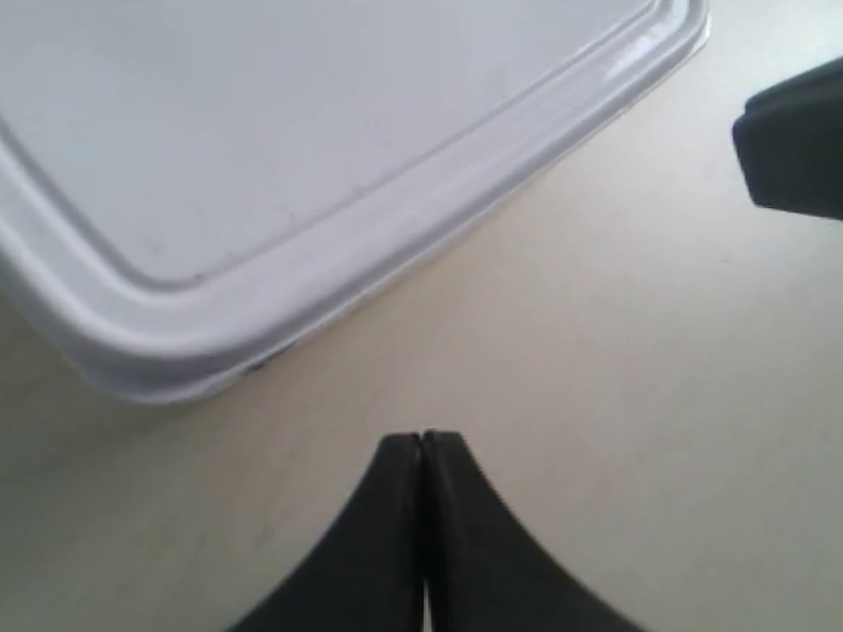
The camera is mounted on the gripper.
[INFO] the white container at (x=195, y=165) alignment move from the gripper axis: 4.2 centimeters to the left, 4.8 centimeters up
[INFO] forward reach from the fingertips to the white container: 3.3 centimeters
